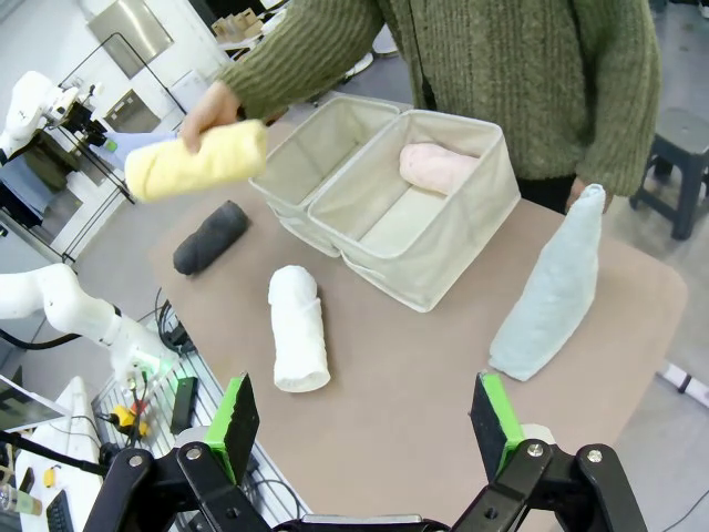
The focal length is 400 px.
- I need to know which of the white roll at column 300, row 343 and the cone at column 551, row 290 is farther from the camera. Tell me briefly.
- The white roll sits farther back.
- closest to cam between the point at column 193, row 317 and the point at column 376, row 327? Tell me briefly.
- The point at column 376, row 327 is the nearer one.
- How far into the scene is the point at column 423, row 237, counting from the camera? In centimeters, please. No need to be exact. Tell me briefly.
- The camera is 52 centimetres from the point at column 423, row 237.
- How much further away from here is the point at column 51, row 205 than the point at column 285, row 181? In centimeters, please. No need to be exact. Tell me briefly.
- Around 261 centimetres deeper.
- What distance separates the point at column 53, row 239 from the camera? In centimeters, please. No need to be exact. Tell me briefly.
- It's roughly 362 centimetres from the lens.
- is the point at column 40, row 362 further away than 150 centimetres from cam
Yes or no?
- Yes
- How far do you reckon the point at column 40, row 362 is from the white roll at column 300, row 343? In centimeters, please. No need to be exact. Tell me briefly.
- Roughly 414 centimetres.
